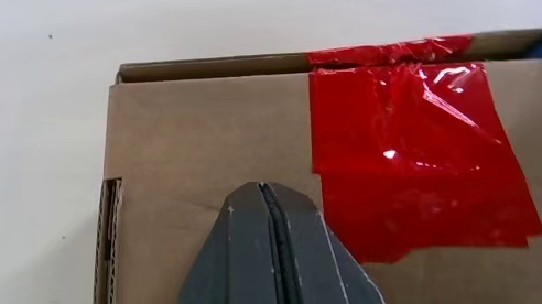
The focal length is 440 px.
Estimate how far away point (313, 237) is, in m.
0.070
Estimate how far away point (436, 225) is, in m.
0.094
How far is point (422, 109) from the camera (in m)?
0.106
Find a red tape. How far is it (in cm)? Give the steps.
Pixel: (409, 159)
Edges: (313, 170), (510, 147)
Size in pixels = sqrt((510 - 313)**2 + (170 - 147)**2) = 198 px
Physical size ~ 4.7 cm
Depth = focal length * physical size / size in pixels = 440 * 4.7 / 198 = 10.4 cm
